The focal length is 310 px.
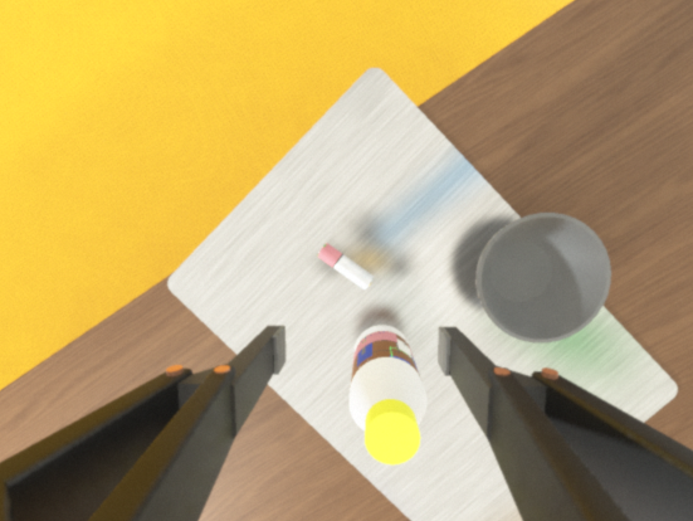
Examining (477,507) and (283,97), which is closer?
(477,507)

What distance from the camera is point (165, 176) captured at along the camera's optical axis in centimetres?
91.6

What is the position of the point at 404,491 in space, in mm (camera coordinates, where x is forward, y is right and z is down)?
(294, 56, 217)

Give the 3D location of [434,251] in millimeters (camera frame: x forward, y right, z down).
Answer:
(266, 78, -9)

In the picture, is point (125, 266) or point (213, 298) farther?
point (125, 266)

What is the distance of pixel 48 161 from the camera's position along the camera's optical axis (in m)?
0.935

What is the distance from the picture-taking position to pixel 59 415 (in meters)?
0.311

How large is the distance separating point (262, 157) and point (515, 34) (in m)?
0.765

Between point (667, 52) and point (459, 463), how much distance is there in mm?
393

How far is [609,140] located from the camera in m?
0.248

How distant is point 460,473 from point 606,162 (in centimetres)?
30.5

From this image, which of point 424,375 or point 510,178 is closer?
point 510,178

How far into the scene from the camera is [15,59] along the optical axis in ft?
2.980

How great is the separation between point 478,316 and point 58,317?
1225 millimetres

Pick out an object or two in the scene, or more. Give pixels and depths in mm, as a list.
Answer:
- battery (345, 266): 259 mm
- bowl (543, 277): 258 mm
- bottle (386, 394): 182 mm

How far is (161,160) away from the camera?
35.89 inches

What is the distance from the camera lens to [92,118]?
0.912m

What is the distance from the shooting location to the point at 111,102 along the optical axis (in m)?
0.903
